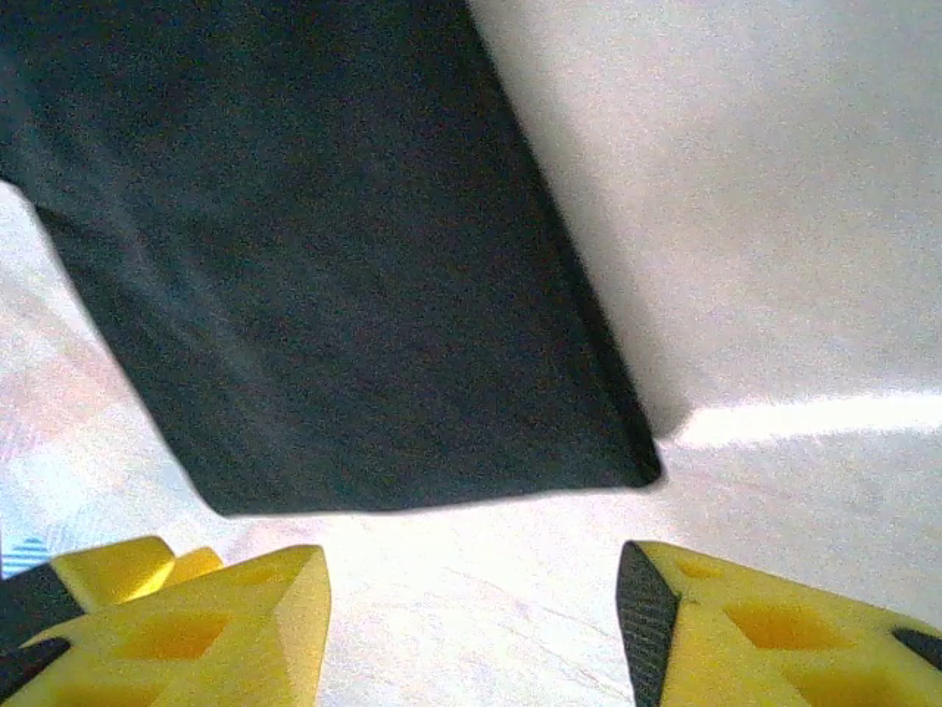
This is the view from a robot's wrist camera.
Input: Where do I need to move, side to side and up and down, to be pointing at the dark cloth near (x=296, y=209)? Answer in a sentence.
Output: Aiming the tool tip at the dark cloth without moving forward requires 5.4 cm left and 3.4 cm up.
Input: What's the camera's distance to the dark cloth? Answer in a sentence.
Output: Along the camera's viewing axis, the dark cloth is 18.0 cm out.
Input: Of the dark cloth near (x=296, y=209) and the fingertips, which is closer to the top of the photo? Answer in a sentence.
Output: The dark cloth near (x=296, y=209) is nearer the top of the photo than the fingertips.
